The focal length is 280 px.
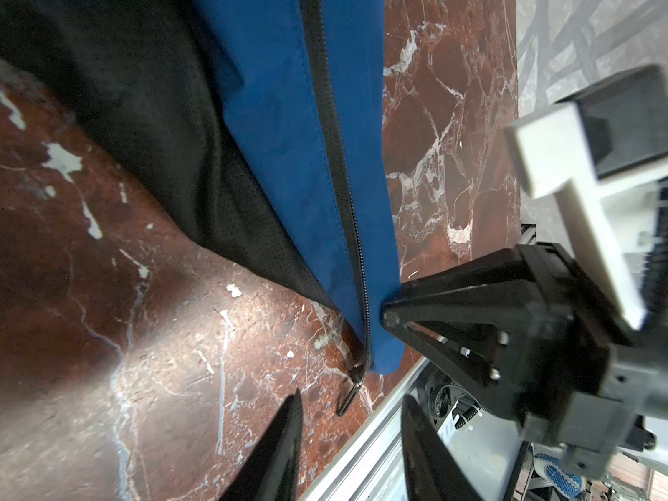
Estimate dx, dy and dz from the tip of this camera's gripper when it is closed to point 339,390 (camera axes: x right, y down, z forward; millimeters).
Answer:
(0, 48, 118)

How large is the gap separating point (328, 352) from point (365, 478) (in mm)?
122

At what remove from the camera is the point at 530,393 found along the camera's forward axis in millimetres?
128

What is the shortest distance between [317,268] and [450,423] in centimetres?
29.9

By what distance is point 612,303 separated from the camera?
0.114 m

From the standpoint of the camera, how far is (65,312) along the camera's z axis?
0.114m

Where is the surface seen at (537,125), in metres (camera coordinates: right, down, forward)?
(0.075, -0.043, 0.098)

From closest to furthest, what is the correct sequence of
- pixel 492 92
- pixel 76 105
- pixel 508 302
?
pixel 76 105, pixel 508 302, pixel 492 92

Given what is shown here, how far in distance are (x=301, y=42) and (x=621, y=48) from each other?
51.5cm

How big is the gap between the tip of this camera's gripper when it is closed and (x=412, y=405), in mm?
22

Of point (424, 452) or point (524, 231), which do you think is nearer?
point (424, 452)

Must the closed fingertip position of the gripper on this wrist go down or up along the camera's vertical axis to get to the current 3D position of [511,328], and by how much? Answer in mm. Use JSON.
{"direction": "up", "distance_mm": 18}

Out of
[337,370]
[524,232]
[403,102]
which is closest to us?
[337,370]

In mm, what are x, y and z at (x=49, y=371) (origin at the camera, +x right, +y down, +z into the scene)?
(-106, 42, 112)

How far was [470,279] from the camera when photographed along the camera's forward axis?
15.9cm

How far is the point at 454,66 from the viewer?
283 mm

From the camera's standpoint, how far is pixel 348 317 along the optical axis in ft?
0.580

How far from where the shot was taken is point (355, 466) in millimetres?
229

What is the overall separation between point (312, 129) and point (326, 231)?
0.046m

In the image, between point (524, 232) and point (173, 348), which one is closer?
point (173, 348)

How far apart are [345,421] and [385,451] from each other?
0.070m

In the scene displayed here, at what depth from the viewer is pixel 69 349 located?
11.5cm

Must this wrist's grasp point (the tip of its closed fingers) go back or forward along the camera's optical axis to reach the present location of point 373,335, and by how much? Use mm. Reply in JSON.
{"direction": "forward", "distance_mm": 83}

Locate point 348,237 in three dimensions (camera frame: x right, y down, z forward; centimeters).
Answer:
(0.8, -0.6, 14.4)

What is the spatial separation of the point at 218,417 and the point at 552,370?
0.545 feet

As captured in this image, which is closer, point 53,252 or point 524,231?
point 53,252

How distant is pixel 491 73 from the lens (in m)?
0.341
